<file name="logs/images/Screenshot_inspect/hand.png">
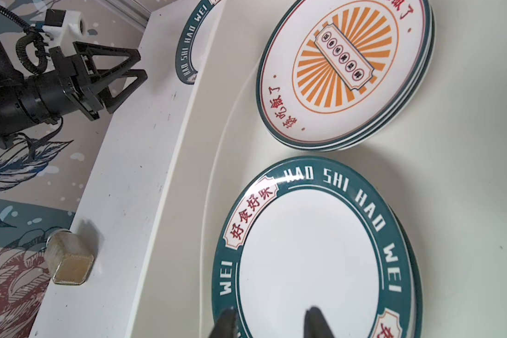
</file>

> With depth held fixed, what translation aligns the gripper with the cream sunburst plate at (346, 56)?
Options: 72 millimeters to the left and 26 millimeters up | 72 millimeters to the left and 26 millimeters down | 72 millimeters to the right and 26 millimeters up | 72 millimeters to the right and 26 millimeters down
72 millimeters to the right and 26 millimeters up
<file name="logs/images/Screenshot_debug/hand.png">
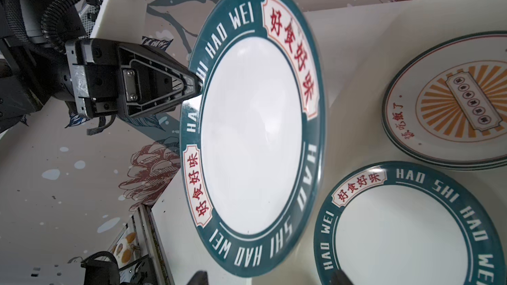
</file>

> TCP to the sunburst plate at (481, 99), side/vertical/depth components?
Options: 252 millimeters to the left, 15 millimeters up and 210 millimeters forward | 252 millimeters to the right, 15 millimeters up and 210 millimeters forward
252 millimeters to the right, 15 millimeters up and 210 millimeters forward
